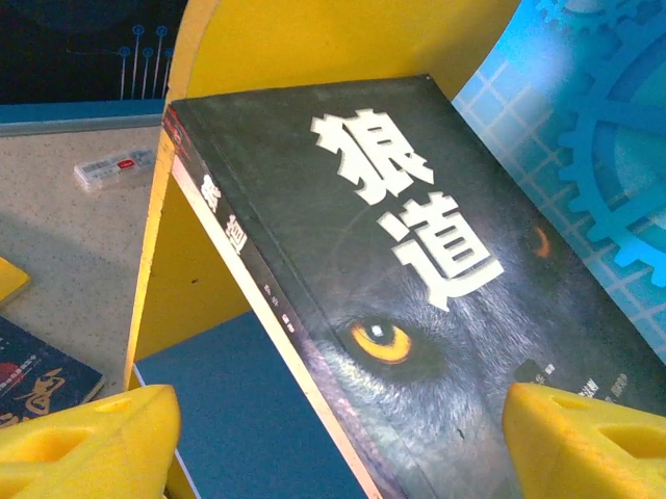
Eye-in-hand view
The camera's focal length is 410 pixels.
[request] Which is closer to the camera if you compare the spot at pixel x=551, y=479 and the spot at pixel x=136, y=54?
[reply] The closer one is the spot at pixel x=551, y=479.
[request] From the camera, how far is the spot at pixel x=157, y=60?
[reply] Around 69.0 cm.
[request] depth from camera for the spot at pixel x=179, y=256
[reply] About 24.4 cm from the camera.
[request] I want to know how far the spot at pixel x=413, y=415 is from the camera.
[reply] Close to 11.8 cm.
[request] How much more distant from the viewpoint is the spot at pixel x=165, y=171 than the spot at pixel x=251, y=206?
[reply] Around 4.4 cm deeper.
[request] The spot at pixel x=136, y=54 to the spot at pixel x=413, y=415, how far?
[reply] Roughly 74.3 cm in a straight line.
